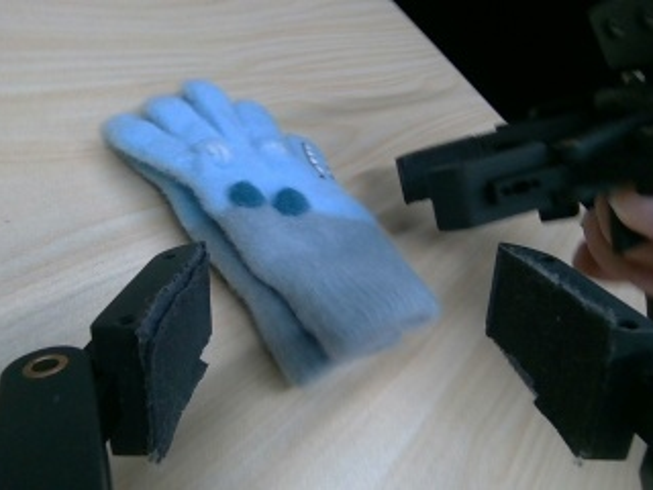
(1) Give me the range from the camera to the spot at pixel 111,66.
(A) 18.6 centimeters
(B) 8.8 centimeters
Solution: A
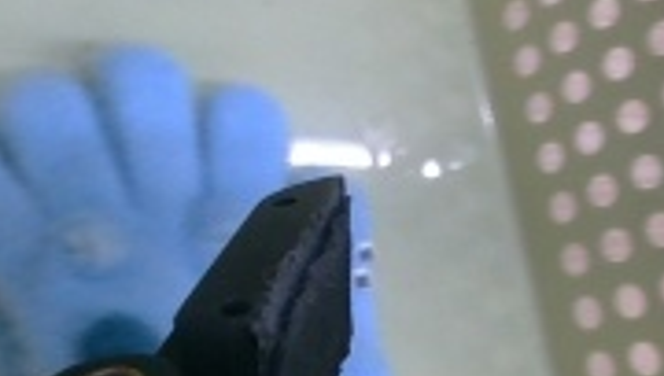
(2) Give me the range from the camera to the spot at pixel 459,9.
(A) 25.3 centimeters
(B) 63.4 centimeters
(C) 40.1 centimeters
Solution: A
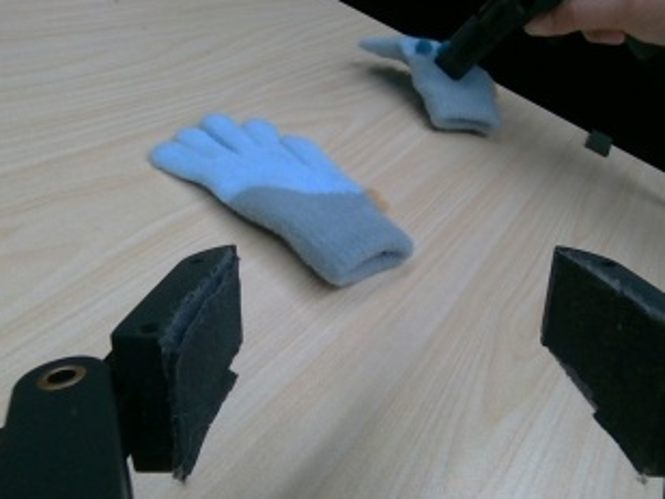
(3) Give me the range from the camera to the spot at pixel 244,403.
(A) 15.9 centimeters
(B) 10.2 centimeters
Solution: A
